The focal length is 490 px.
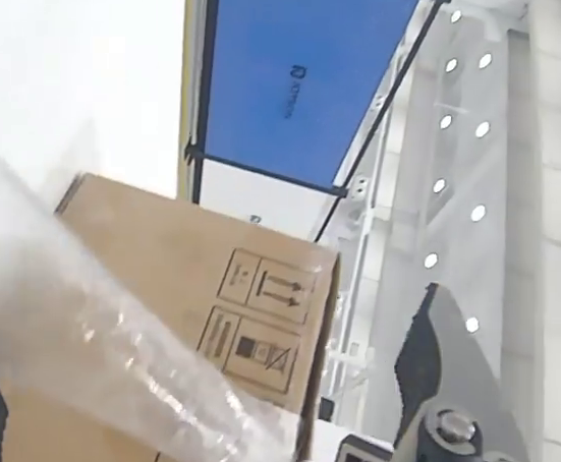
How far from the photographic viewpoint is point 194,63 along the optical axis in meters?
2.723

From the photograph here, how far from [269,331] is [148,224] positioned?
3.66 inches

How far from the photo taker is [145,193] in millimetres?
289

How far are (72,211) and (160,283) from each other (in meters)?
0.073

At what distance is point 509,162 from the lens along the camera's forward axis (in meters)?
6.011

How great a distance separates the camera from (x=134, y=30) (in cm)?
31.4

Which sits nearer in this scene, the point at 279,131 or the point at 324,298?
the point at 324,298

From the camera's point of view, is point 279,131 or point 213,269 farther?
point 279,131

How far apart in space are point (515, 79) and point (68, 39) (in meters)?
6.940

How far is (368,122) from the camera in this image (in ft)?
9.130

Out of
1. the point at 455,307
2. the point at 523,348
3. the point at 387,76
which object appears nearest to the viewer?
the point at 455,307

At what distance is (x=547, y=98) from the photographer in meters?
5.864

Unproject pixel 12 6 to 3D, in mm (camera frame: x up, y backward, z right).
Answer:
(90, -180, -104)

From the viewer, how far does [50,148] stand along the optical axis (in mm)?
244

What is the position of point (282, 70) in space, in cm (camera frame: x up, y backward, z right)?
(83.5, -265.5, 0.6)

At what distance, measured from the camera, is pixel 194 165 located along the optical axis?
334.6 cm

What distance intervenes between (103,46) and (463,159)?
687.4 centimetres

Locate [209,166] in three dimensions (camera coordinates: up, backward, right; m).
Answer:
(0.443, -3.352, -0.480)

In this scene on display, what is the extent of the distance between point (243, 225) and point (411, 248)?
658.4 cm

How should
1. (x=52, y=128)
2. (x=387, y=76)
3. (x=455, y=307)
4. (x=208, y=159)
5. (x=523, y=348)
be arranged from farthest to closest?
(x=523, y=348)
(x=208, y=159)
(x=387, y=76)
(x=52, y=128)
(x=455, y=307)

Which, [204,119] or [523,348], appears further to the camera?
[523,348]

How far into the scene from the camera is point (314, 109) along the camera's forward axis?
2.797 meters

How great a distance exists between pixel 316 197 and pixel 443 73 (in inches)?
179.02
